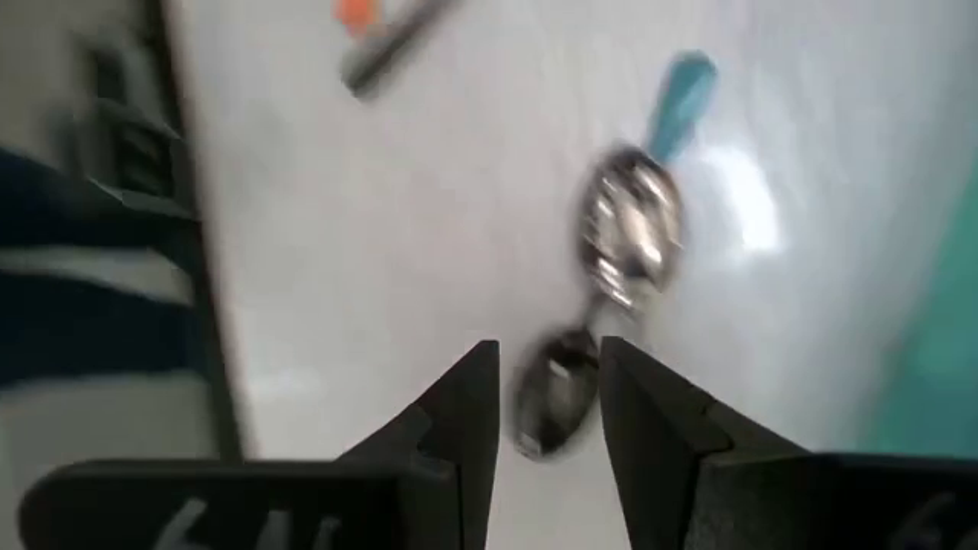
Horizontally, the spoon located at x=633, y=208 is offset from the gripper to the right.
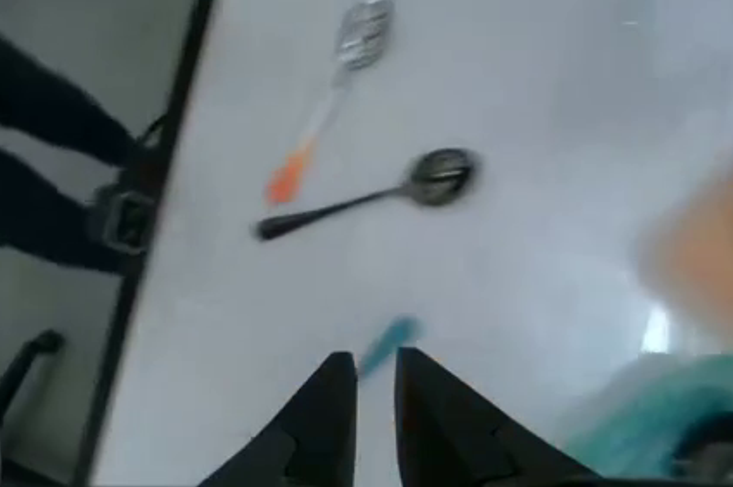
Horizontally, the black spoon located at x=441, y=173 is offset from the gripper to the right.
